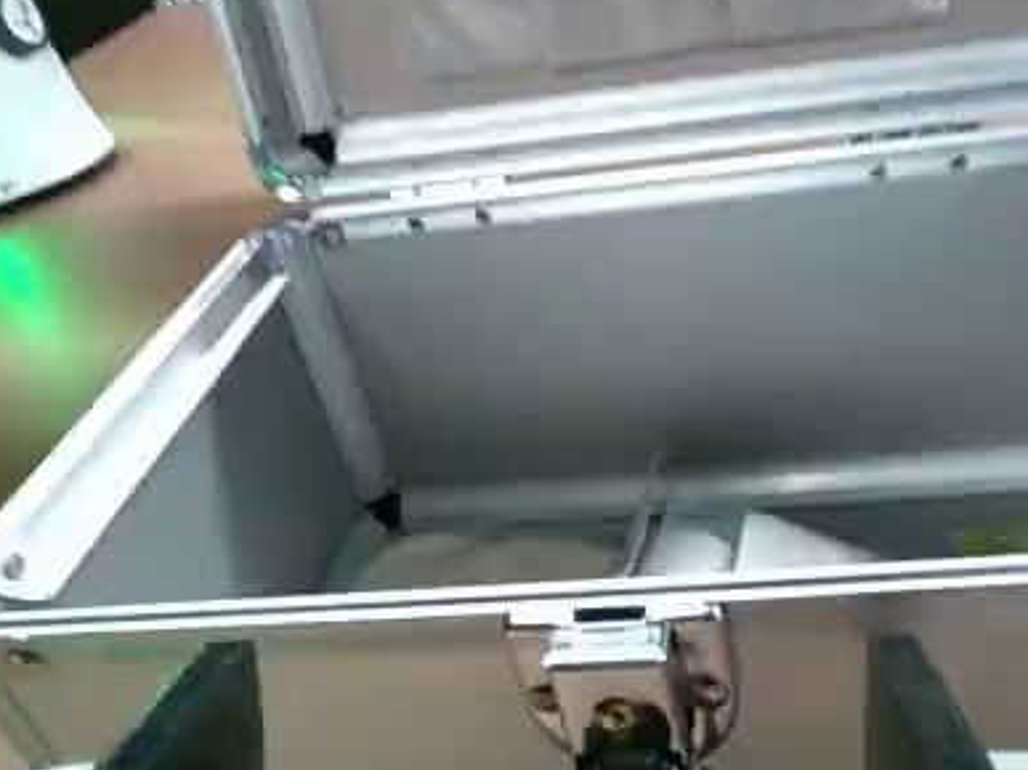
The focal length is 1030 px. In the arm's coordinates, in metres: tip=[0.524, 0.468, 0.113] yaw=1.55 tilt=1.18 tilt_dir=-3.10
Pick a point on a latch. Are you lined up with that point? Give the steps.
Latch: pixel (633, 681)
Going straight down, the gripper lands at: (571, 646)
Gap right in the picture ~ 0.009 m
Gap up in the picture ~ -0.009 m
Picture right, in the arm's axes = (cos(yaw), sin(yaw)) = (cos(1.55), sin(1.55)) = (0.021, 1.000)
Picture up, in the arm's axes = (-sin(yaw), cos(yaw)) = (-1.000, 0.021)
Move = gap right * picture right + gap up * picture up = 0.009 * (0.021, 1.000) + (-0.009) * (-1.000, 0.021) = (0.009, 0.009) m
Target = tip + move = (0.524, 0.468) + (0.009, 0.009) = (0.533, 0.477) m
Distance to move = sqrt(0.009**2 + 0.009**2) = 0.013 m
Lined up (within 0.02 m)? 0.013 < 0.02, so yes
